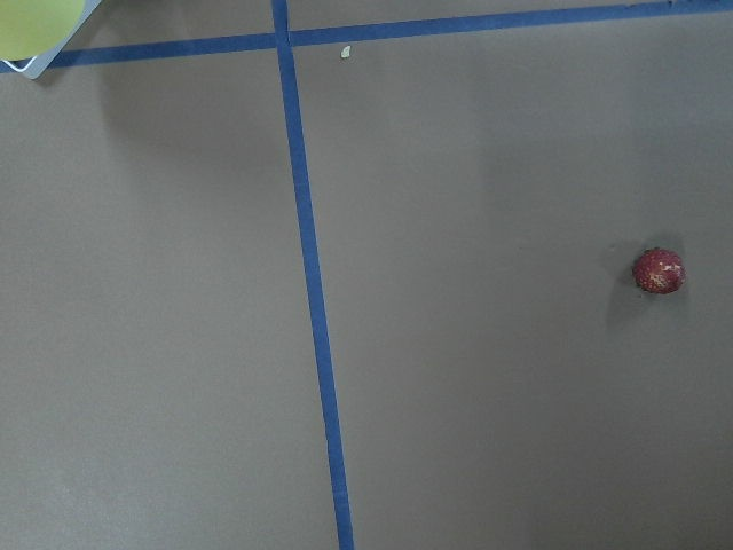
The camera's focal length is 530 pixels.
Q: The spot at (x=388, y=134) — depth? Report lengths in centimeters. Use a full sentence.
A: The spot at (x=388, y=134) is at a depth of 34.8 centimetres.
Q: What depth would a depth sensor at the camera report for the spot at (x=67, y=140)? Report lengths in centimeters. Use a full sentence.
A: The distance between the lens and the spot at (x=67, y=140) is 33.0 centimetres.
Q: what is distance of the spot at (x=518, y=503) to the camera
Report lengths in centimeters. Use a full sentence.
A: The photo places the spot at (x=518, y=503) at a depth of 36.7 centimetres.
Q: How far off is the spot at (x=665, y=440) from whoever took this picture? Report lengths in centimeters. Use a full sentence.
A: In this image, the depth of the spot at (x=665, y=440) is roughly 37.4 centimetres.
Q: Measure the straight-line distance from the spot at (x=665, y=440) to the spot at (x=544, y=488). Report lengths in centimeters. Use a full sentence.
A: distance from the spot at (x=665, y=440) to the spot at (x=544, y=488) is roughly 9.3 centimetres
Q: how far away is the spot at (x=606, y=379) from the camera in this shot
Report lengths in centimeters. Use a full sentence.
A: The photo places the spot at (x=606, y=379) at a depth of 36.9 centimetres.
